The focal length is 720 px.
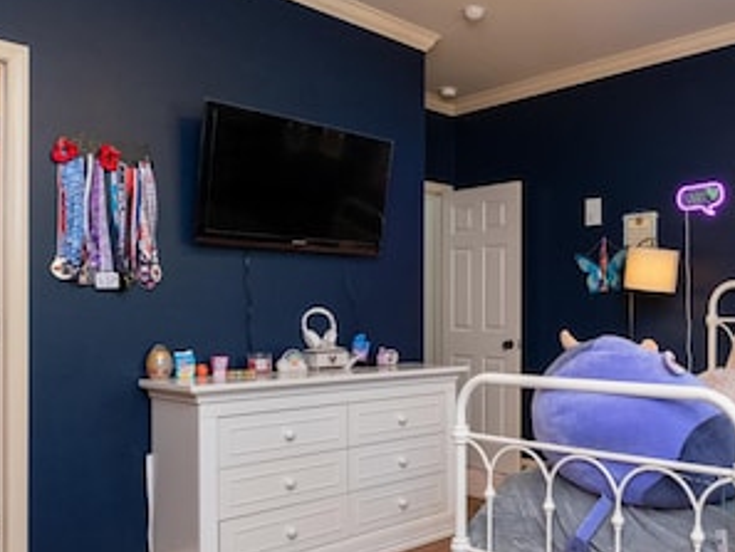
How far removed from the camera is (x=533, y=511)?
2.31m

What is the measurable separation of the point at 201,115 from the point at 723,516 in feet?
9.08

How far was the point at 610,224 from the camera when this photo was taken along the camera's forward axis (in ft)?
14.2

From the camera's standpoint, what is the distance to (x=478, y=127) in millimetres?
5279

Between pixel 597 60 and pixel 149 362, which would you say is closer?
pixel 149 362

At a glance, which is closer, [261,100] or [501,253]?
[261,100]

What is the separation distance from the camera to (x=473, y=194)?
5.14 meters

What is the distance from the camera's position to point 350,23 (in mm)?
4036

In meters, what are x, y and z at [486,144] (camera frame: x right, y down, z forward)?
(0.88, -0.94, 5.21)

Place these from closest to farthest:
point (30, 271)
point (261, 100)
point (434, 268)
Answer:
point (30, 271)
point (261, 100)
point (434, 268)

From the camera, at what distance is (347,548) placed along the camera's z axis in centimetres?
328

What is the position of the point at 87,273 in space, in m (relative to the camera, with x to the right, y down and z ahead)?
(-1.05, 0.01, 3.19)

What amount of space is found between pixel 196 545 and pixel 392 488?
917 millimetres

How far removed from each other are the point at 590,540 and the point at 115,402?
2.06 metres

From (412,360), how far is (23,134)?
2115mm

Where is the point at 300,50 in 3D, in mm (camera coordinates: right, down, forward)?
(-285, -1110, 3855)

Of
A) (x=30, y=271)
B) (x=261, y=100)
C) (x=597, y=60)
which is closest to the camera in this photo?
(x=30, y=271)

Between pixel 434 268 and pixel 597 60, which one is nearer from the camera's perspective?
pixel 597 60

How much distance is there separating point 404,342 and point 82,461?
172cm

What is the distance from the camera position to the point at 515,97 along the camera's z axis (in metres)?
4.98

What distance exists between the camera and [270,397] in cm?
310

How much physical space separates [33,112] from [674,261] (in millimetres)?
3002

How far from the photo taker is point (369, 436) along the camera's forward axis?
3.38 meters
